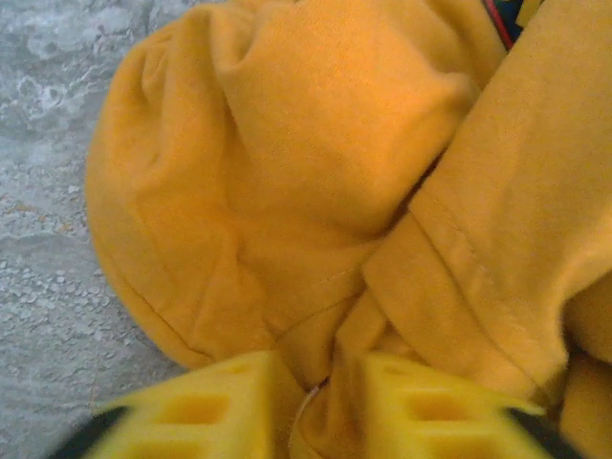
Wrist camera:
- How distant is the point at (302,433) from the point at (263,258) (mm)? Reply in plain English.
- Roughly 44 mm.
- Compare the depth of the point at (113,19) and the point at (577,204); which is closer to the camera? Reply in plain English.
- The point at (577,204) is closest.
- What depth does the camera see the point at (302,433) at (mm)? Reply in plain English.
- I'd say 92 mm.
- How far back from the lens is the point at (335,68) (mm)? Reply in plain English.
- Roughly 76 mm from the viewpoint.
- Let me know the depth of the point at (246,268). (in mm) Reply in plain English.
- Maybe 94 mm.
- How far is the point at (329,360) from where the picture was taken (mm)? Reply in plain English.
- It's 91 mm away.
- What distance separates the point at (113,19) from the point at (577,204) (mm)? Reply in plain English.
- roughly 128 mm
